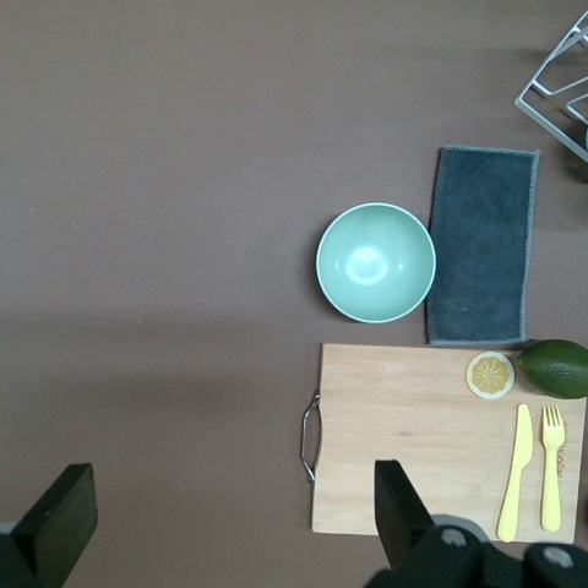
- need width of the lemon slice
[m] Digits only.
= 0.059
- distance camera the lemon slice
[m] Digits only.
= 0.572
- What's the z-distance of the yellow fork from the camera, in m? Digits only.
= 0.576
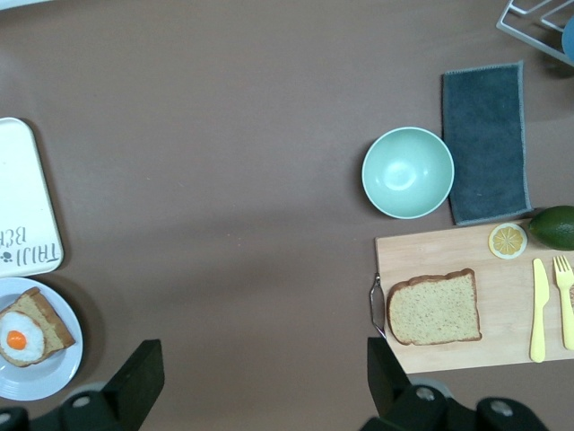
- distance camera the lemon slice
[m] Digits only.
= 0.547
- What's the z-distance of the grey cloth from the camera, in m? Digits only.
= 0.536
